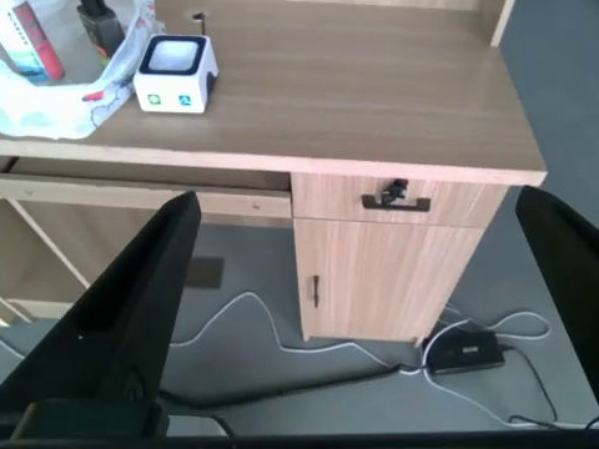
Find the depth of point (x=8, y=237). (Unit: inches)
42.7
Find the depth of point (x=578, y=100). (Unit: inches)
68.4
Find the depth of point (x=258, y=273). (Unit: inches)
47.7
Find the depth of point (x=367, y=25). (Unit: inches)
30.5
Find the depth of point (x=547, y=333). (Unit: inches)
45.0
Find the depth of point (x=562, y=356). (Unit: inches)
43.4
